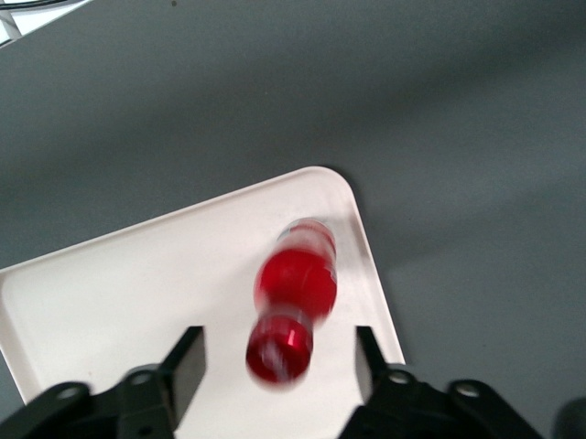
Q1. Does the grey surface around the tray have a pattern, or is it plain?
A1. It is plain grey, with only soft shading across it.

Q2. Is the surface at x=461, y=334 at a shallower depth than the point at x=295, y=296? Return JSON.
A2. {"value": false}

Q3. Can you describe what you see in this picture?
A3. My open black gripper is above a white tray holding a red bottle-like object, with a plain dark grey surface around the tray.

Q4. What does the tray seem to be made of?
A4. Probably smooth plastic.

